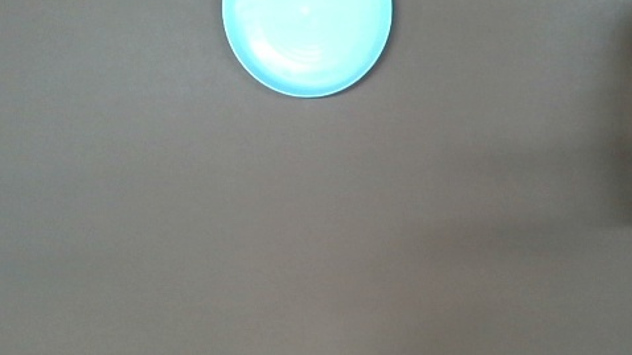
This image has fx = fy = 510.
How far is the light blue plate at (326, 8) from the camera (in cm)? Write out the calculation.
True size ≈ 18.4 cm
Edge pixels: (222, 8), (392, 8)
Size in pixels = 392 - 222 = 170 px
Distance from the camera = focal length × true size / size in pixels = 510 × 18.4 / 170 = 55.2 cm
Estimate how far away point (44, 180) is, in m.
0.621
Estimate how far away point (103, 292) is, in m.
0.648
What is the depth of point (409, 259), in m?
0.623
